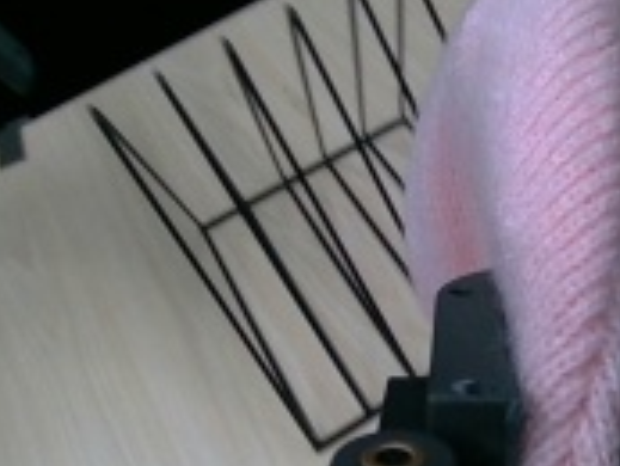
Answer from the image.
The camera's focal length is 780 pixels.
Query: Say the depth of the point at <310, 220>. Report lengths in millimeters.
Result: 517 millimeters
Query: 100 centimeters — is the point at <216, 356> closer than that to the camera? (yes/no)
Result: Yes
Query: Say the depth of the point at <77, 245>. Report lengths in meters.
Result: 0.575 meters
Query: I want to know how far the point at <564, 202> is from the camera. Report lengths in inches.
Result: 3.2 inches
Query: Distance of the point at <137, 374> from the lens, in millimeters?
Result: 490 millimeters
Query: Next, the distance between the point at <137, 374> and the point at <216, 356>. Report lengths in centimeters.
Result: 5.0 centimeters
